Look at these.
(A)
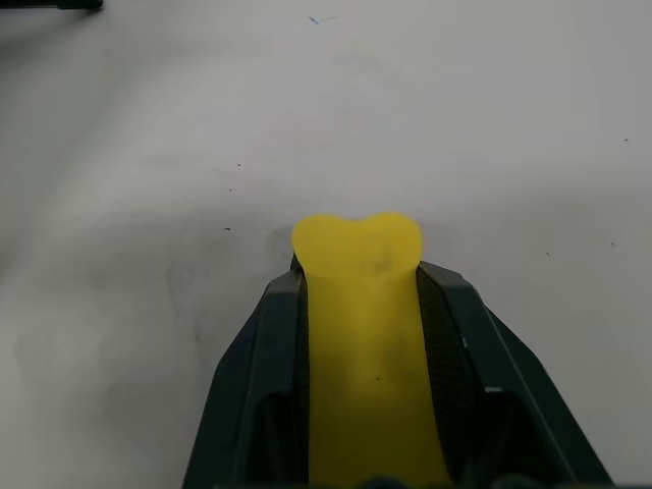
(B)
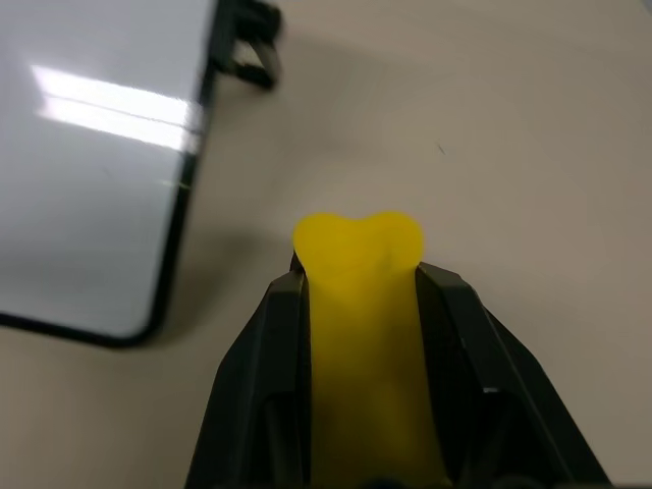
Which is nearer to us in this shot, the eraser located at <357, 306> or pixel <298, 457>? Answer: pixel <298, 457>
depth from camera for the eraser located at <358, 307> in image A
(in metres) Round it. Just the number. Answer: 0.09
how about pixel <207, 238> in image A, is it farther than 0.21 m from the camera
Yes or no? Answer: No.
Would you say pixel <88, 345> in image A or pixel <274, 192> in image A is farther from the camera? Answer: pixel <274, 192> in image A
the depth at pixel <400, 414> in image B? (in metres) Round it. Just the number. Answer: 0.08
